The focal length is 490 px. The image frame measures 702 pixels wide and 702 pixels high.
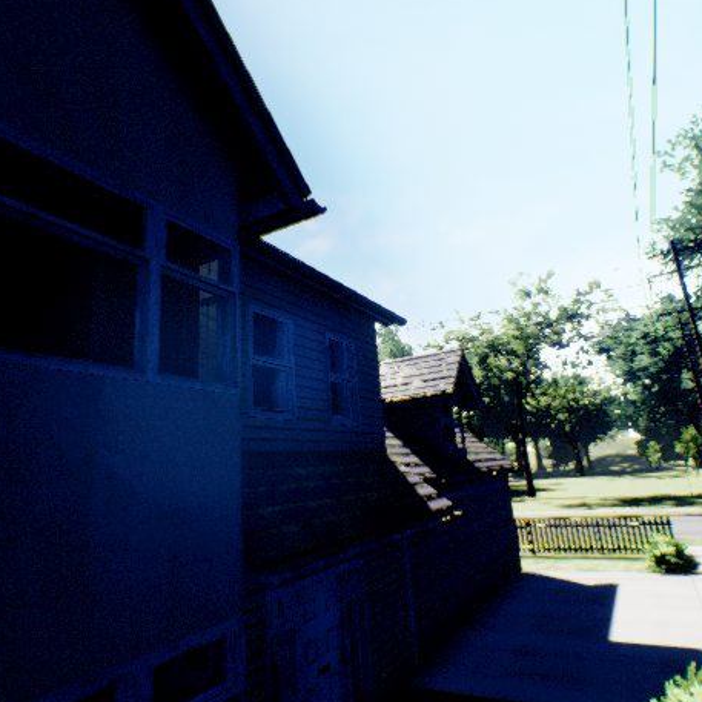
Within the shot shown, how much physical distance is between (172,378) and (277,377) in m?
3.78

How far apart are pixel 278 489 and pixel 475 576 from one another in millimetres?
9460

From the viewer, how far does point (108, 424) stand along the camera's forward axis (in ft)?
11.6

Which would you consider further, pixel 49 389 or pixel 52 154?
pixel 52 154

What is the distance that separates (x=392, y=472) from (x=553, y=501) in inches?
1543

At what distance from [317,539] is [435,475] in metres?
6.41

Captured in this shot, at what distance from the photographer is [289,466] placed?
22.2ft

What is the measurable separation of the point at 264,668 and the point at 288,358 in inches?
157

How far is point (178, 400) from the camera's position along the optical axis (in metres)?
4.12

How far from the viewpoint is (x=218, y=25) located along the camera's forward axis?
4503 mm

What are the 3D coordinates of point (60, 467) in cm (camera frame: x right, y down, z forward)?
(-188, 74, 319)

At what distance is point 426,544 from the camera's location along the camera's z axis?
35.8 feet

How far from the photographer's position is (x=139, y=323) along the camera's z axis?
13.0 feet

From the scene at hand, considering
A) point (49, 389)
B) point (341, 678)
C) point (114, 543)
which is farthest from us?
point (341, 678)

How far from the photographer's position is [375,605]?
27.9 ft

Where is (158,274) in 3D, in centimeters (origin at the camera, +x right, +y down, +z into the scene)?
(-164, -66, 414)

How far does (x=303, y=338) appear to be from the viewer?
802cm

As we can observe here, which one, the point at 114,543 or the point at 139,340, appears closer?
the point at 114,543

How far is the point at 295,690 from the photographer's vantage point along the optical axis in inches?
254

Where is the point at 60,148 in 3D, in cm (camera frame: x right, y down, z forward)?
(-214, -150, 356)

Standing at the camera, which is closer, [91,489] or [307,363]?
[91,489]

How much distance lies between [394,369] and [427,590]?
6.47m

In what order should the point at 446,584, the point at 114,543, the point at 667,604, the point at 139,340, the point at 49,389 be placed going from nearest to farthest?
the point at 49,389 < the point at 114,543 < the point at 139,340 < the point at 446,584 < the point at 667,604
